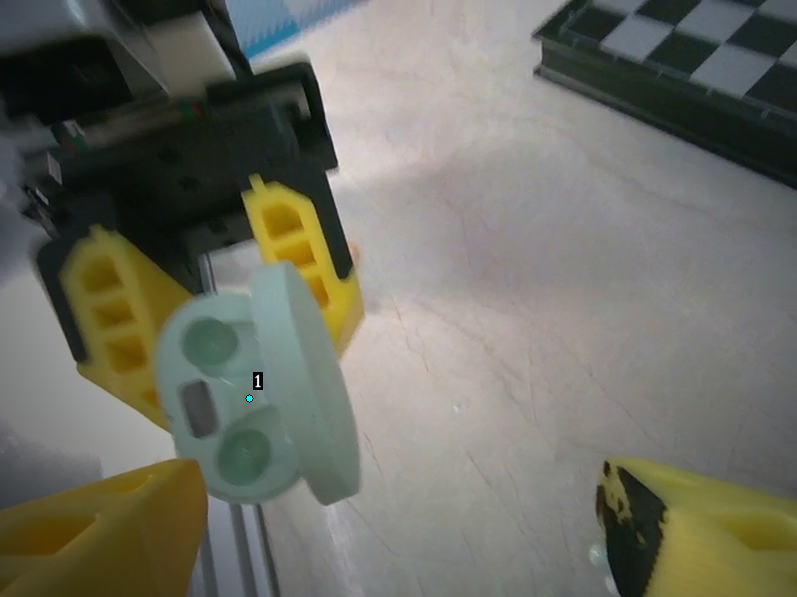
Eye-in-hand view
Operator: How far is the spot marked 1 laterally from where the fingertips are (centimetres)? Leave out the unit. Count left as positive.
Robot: 4.0
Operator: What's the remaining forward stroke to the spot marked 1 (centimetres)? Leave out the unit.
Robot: 3.8
